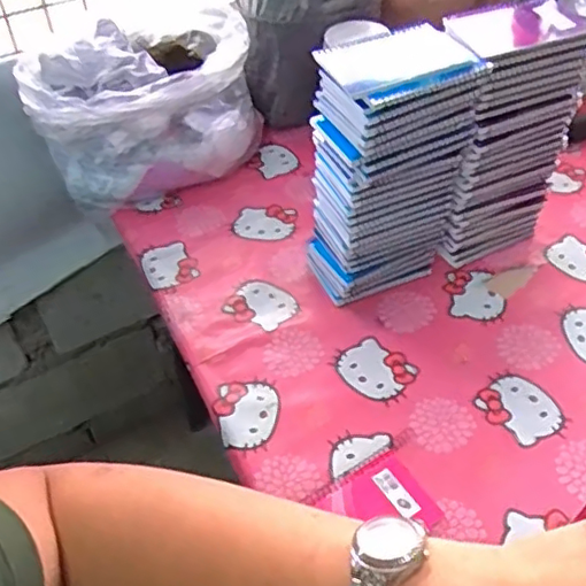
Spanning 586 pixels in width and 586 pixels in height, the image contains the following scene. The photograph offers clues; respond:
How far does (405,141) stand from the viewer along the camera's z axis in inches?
26.09

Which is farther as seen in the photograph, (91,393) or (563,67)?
(91,393)

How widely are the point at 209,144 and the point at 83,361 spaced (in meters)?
0.594

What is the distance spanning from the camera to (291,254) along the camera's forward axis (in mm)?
869

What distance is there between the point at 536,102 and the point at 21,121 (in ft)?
2.282

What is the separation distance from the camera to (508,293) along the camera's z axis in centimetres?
82.2

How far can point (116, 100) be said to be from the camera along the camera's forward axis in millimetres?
818

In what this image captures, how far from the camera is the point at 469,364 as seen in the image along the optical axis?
0.752 meters

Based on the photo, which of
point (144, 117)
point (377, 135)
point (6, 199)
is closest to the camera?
point (377, 135)

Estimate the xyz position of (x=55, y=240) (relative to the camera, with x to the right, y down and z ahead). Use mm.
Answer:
(-388, -85, 1096)

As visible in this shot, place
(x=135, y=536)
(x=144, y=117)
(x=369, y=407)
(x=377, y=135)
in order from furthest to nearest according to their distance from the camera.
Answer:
(x=144, y=117) → (x=369, y=407) → (x=377, y=135) → (x=135, y=536)

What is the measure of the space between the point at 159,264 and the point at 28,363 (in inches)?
20.19

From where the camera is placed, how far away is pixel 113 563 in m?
0.311

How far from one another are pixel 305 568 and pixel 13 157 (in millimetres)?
904

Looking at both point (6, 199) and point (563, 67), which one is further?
point (6, 199)

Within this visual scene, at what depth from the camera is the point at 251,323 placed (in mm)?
796

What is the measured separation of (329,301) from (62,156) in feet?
1.339

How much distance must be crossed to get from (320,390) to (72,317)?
0.639m

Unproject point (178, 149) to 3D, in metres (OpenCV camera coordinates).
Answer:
(-0.155, -0.194, 0.910)

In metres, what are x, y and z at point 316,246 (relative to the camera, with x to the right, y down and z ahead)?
(0.029, -0.057, 0.825)

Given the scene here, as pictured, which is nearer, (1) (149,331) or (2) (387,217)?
(2) (387,217)

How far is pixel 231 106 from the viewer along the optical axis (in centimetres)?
90.2

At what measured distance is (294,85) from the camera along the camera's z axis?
101.9 cm
